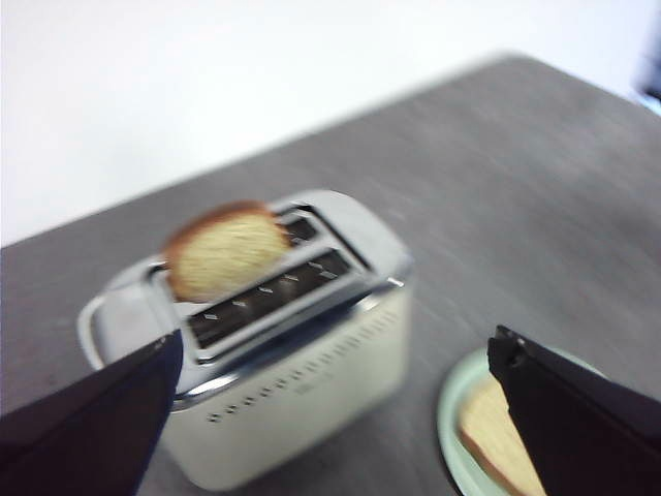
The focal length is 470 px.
left or right from the gripper to the mint-green plate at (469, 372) ... right
L/R of the toaster w.r.t. gripper ... left
up-down alignment to the toaster, tool frame (millimeters) ... down by 125
